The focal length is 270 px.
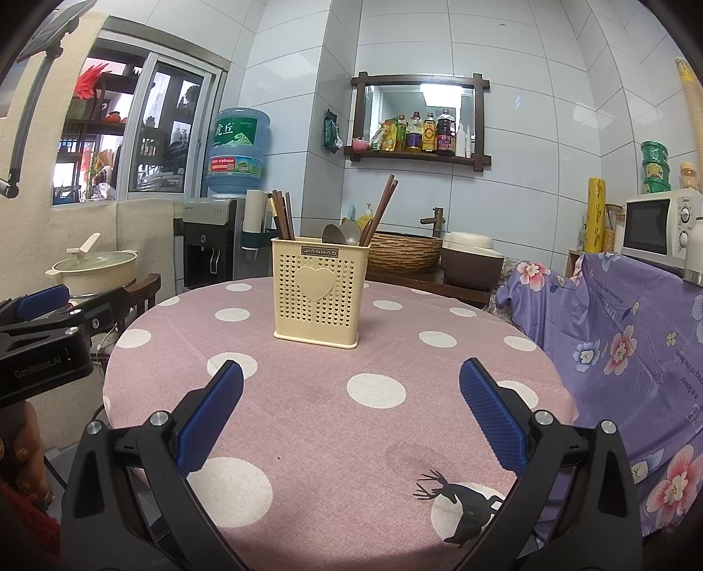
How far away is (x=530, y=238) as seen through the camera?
1.133m

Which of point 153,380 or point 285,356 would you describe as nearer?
point 153,380

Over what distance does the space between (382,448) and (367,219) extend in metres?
1.253

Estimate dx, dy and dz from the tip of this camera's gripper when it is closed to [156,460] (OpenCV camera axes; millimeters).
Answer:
(-50, 8, -86)

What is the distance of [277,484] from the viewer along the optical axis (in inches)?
6.23

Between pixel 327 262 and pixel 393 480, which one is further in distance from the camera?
pixel 327 262

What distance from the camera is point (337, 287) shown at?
380mm

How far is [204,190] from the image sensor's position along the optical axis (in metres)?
1.143

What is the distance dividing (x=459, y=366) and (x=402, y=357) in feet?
0.288

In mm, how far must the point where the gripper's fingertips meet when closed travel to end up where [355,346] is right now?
280

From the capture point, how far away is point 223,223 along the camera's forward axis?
36.75 inches

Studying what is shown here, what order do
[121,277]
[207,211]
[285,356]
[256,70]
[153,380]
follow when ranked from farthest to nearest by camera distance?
[256,70], [207,211], [121,277], [285,356], [153,380]

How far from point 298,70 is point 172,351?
1311mm

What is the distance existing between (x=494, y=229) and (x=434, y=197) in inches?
13.83

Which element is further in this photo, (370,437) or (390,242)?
(390,242)

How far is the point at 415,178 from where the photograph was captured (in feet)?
4.252

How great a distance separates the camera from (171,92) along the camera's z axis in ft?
2.775

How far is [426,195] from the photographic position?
4.242 feet

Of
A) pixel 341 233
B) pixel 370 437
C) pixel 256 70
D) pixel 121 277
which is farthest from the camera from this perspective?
pixel 256 70

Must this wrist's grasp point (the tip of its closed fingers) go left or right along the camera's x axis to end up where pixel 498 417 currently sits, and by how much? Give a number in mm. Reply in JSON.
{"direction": "right", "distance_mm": 47}

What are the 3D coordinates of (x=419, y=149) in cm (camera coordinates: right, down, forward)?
(33.7, -66.3, 118.4)

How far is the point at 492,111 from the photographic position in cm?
105.4

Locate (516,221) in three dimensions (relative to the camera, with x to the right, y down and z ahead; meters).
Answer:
(0.831, -0.315, 1.147)

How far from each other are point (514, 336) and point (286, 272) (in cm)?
45.7

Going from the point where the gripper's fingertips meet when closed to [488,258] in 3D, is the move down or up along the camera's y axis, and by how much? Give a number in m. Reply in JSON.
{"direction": "up", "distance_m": 0.123}

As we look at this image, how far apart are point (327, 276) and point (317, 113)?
102.9 centimetres

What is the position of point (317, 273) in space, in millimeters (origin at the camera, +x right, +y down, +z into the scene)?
(-46, -15, 376)
